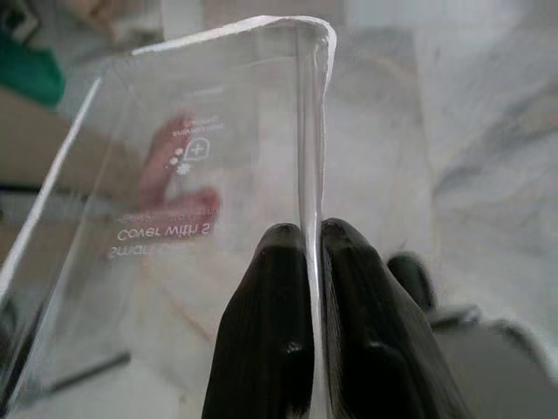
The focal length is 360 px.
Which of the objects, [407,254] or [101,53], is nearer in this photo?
[407,254]

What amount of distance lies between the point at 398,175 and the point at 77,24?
2.929 feet

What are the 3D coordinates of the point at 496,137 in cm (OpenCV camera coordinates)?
(37.1, -12.2, 61.8)

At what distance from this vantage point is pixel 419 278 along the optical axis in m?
0.58

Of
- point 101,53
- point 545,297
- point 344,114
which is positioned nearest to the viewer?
point 545,297

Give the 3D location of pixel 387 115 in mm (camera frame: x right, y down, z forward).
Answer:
(197, -175, 674)

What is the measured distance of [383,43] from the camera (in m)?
0.69

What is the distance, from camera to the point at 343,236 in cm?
8.2

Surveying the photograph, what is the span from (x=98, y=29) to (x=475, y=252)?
1001 millimetres

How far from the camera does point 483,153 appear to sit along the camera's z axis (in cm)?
62.0

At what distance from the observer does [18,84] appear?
839 millimetres

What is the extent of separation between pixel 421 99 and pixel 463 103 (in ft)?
0.24

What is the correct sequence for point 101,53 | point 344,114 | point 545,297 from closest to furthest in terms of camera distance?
point 545,297 → point 344,114 → point 101,53

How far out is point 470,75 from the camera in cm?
64.2

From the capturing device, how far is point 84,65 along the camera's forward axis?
89.8cm

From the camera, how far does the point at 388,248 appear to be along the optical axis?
638 millimetres

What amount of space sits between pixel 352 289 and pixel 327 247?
0.02 metres

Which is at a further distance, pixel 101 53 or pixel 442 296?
pixel 101 53

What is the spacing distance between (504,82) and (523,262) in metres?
0.31

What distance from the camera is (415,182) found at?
642 millimetres

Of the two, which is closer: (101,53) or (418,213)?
(418,213)

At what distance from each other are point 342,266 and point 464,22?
29.74 inches

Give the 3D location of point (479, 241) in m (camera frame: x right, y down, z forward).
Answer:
(0.333, 0.058, 0.603)
